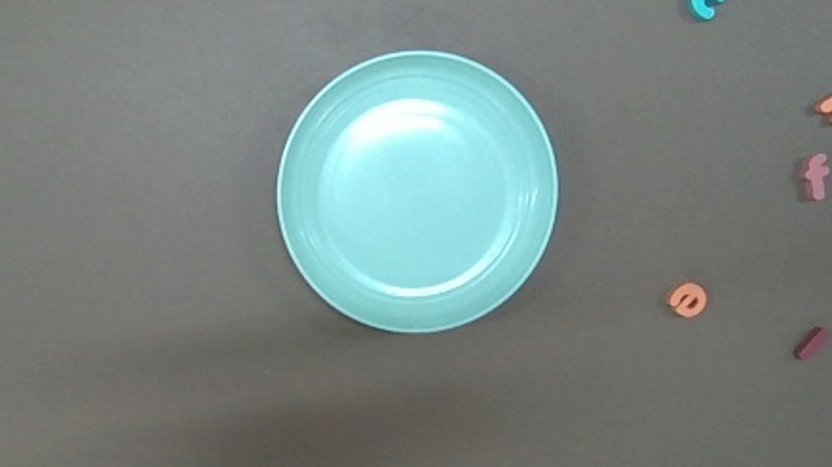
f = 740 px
Does a 0.3 m opening suffice to grasp the plate seen at x=420, y=168 across its width?
Yes
